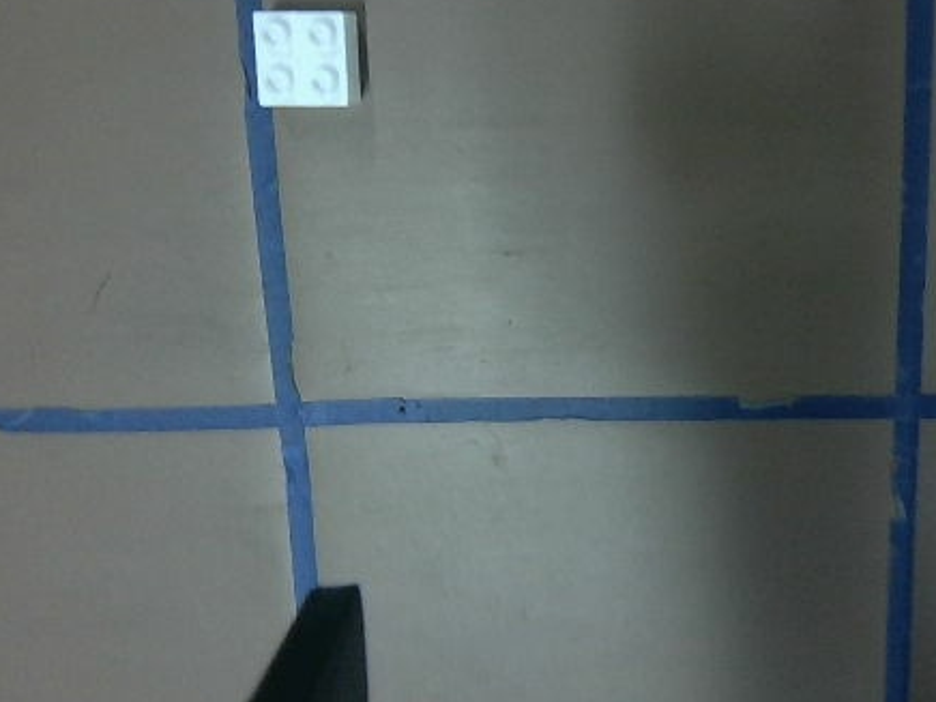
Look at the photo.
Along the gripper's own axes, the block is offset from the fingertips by 11.6 cm to the left, 10.6 cm up and 21.6 cm forward.
